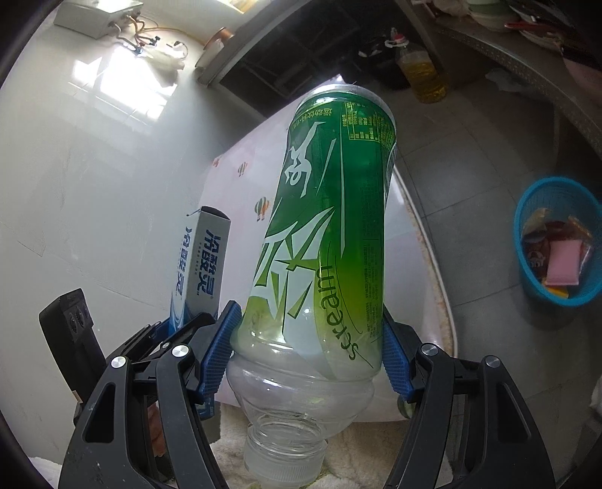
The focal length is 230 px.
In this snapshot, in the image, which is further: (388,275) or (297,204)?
(388,275)

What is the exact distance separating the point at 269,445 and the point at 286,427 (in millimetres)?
16

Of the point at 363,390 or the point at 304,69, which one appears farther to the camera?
the point at 304,69

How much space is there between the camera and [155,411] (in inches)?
3.78

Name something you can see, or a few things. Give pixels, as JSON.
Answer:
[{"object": "round blue mesh basket", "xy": [557, 241]}, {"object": "clear plastic bottle", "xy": [324, 245]}]

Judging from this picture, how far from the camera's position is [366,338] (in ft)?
0.287

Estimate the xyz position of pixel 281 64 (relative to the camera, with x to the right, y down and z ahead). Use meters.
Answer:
(-0.169, -1.189, 1.132)

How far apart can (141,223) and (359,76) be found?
1409mm

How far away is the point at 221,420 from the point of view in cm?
25.1

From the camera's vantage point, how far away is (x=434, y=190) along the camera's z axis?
66.3 centimetres

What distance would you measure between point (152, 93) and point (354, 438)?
47.05 inches

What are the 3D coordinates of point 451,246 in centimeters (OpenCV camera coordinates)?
(41.3, -0.7, 57.2)

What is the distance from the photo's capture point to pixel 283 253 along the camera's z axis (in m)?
0.096

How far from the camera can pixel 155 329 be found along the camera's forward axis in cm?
17.9

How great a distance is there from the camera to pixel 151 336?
173mm

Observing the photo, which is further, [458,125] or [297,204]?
[458,125]

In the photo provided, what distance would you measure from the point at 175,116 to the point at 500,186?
3.991 ft

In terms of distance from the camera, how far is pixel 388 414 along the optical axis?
12.4 centimetres
